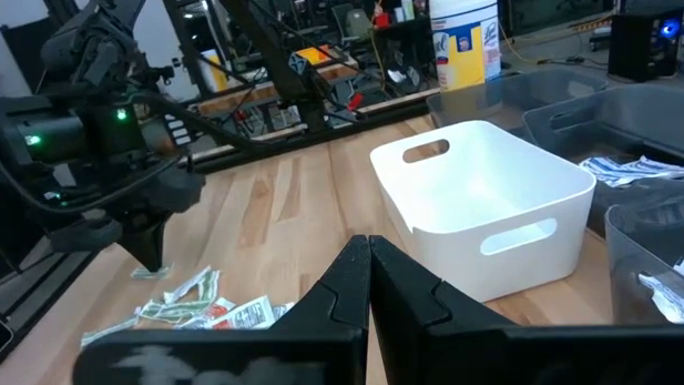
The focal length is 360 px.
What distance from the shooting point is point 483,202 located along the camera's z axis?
1.344ft

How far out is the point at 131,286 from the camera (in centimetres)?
43.4

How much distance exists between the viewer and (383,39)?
352.6 cm

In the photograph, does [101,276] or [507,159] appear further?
[101,276]

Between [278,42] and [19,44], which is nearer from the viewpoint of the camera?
[278,42]

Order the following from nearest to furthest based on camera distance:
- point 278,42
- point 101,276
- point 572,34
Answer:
point 101,276, point 278,42, point 572,34

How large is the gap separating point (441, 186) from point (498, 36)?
32.8 cm

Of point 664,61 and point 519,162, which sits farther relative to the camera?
point 664,61

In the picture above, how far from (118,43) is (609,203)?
18.64 inches

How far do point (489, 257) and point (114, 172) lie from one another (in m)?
0.359

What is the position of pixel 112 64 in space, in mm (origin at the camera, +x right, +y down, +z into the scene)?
(-225, -125, 349)

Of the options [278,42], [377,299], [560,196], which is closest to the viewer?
[377,299]

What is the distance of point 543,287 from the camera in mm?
285

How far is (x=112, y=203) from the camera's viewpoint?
1.206ft

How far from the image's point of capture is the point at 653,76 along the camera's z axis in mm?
2873

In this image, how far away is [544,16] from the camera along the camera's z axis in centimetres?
441.7

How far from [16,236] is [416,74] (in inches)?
134.32

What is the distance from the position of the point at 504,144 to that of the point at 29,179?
1.459ft

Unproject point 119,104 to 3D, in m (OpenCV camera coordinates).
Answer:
(-0.224, -0.088, 0.359)

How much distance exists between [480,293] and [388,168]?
0.614 ft

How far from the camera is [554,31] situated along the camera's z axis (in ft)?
13.724

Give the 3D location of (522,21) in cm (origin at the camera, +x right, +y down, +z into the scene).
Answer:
(223.9, -211.5, 442.6)

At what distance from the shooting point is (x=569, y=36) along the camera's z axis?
3.898m
